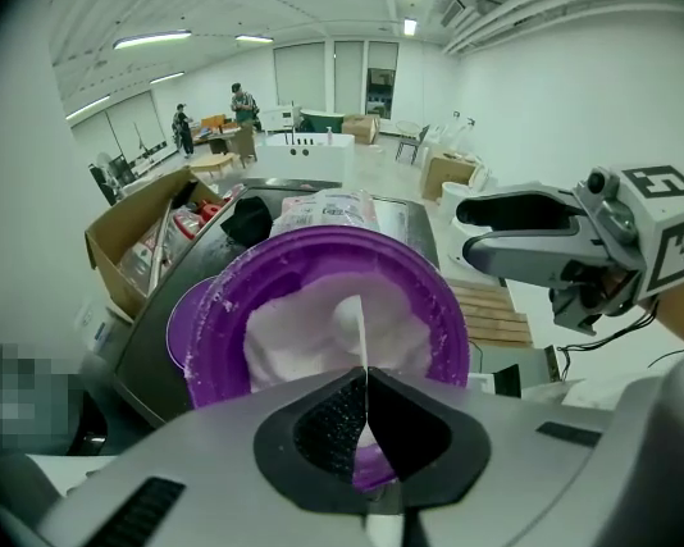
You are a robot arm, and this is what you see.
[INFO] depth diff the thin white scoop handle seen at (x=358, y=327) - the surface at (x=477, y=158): -191.2 cm.
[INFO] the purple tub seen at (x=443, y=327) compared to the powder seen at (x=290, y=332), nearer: The purple tub.
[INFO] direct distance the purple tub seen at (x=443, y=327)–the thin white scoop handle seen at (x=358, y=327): 6.0 cm.
